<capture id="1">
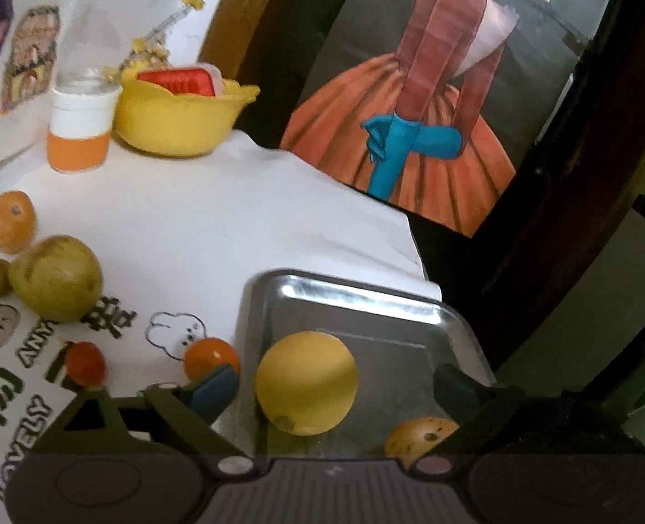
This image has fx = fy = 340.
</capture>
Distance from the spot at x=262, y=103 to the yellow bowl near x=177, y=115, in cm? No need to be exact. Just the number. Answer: 43
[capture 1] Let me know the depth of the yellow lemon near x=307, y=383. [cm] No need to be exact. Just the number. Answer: 16
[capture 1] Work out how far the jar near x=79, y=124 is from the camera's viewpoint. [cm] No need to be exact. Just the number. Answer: 26
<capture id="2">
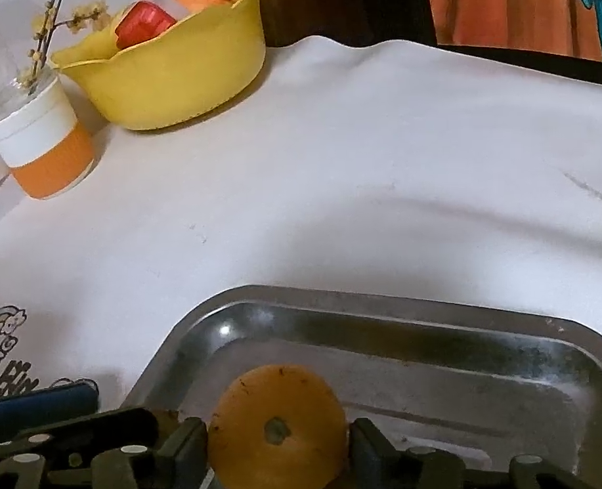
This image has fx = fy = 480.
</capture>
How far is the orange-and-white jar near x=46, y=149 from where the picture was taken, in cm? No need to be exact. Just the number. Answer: 37
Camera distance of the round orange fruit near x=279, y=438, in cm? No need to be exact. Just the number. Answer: 12
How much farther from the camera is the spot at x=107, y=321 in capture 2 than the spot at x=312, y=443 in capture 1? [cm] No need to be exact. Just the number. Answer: 9
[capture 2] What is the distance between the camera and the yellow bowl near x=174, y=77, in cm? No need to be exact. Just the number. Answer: 37
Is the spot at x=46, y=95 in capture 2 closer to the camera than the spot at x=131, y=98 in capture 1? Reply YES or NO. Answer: NO
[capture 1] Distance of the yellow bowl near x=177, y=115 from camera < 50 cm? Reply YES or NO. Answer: YES
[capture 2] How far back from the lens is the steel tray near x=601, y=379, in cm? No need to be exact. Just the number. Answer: 14
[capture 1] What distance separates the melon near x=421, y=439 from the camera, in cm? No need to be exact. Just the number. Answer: 16
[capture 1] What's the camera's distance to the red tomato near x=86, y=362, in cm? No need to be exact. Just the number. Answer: 14
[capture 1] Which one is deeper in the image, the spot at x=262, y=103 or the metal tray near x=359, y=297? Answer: spot at x=262, y=103
